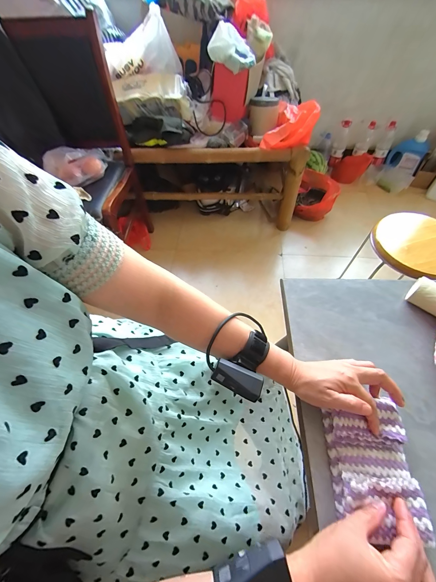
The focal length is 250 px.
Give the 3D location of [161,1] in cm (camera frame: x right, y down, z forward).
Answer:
(-22.3, -114.2, 97.9)

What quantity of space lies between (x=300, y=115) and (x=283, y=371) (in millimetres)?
1167

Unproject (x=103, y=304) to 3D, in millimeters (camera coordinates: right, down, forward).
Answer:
(-134, 15, 290)

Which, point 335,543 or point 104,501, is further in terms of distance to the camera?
point 104,501

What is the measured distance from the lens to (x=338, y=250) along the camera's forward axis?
4.484 feet

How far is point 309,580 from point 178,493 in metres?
0.208

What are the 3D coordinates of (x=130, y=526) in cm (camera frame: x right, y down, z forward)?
(-12.1, 32.6, 34.3)

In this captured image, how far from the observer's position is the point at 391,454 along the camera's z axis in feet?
1.089

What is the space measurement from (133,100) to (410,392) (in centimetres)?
133.4

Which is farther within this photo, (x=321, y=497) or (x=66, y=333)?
(x=321, y=497)

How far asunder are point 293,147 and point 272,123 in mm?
182

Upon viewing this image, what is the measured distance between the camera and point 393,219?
889 millimetres

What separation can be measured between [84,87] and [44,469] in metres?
1.190

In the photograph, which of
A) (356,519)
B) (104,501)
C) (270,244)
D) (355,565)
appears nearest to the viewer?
(355,565)

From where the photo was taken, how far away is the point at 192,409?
1.568ft

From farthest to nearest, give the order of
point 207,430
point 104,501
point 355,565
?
point 207,430, point 104,501, point 355,565

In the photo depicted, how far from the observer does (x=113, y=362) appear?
0.374m

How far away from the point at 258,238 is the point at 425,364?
3.508ft

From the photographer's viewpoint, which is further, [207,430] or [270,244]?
[270,244]

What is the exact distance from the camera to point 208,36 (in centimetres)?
103.8

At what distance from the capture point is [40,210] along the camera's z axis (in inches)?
8.19

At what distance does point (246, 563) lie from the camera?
0.230m

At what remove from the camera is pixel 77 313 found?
253mm
